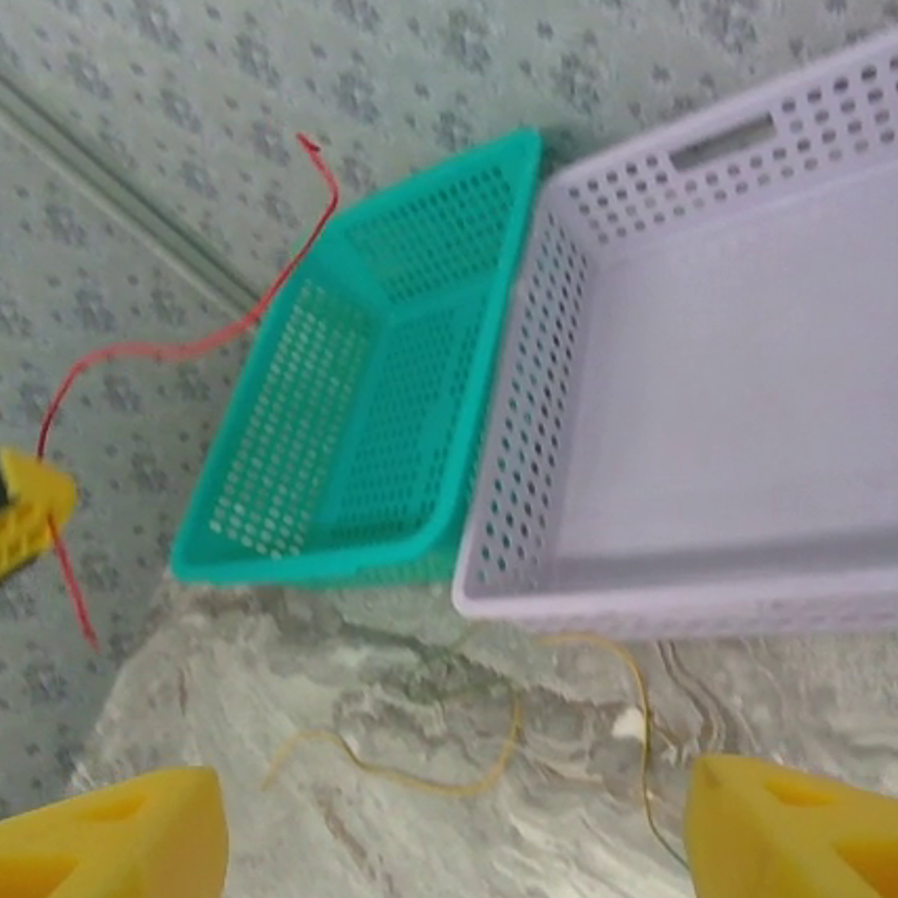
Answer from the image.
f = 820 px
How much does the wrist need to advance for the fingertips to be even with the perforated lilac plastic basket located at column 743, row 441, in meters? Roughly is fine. 0.37
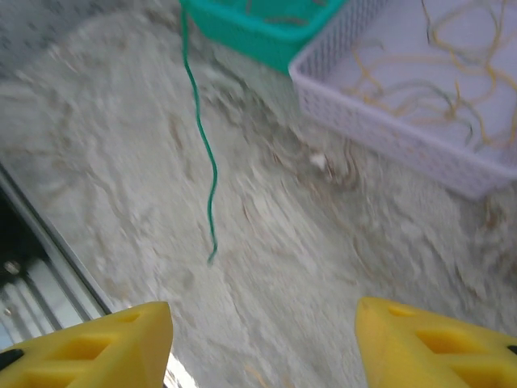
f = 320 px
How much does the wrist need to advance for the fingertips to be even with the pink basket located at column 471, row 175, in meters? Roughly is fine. 0.21
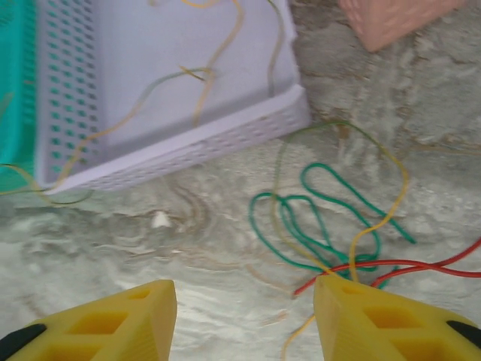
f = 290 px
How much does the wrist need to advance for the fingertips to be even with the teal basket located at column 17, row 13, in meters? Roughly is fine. 0.27
